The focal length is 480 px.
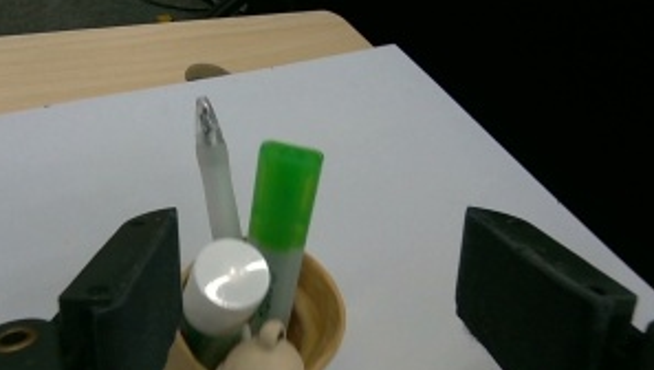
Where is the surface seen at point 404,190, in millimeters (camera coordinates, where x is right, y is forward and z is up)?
(63, 407, -5)

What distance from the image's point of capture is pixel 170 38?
0.43 m

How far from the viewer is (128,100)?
334 millimetres

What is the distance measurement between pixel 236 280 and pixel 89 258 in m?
0.14

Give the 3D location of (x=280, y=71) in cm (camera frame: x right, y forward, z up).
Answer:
(-4.3, 43.9, 10.3)

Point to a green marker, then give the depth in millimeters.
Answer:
[282,216], 181 millimeters

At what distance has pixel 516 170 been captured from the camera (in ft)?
1.67

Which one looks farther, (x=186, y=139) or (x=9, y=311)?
(x=186, y=139)

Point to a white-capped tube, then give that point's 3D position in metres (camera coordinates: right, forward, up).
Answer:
[223,278], at (-0.034, 0.152, -0.030)

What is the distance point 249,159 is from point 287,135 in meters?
0.05

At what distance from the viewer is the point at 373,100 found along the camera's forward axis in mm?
477

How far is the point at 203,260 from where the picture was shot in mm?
153

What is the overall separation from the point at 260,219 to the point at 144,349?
4.25 inches

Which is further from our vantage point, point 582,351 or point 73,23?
point 73,23

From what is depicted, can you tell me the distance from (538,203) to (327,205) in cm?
24.3

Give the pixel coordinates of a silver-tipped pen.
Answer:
(216,177)

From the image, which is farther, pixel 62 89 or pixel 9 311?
pixel 62 89

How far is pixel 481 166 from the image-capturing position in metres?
0.48

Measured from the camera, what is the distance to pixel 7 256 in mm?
227

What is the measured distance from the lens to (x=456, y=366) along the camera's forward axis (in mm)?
312
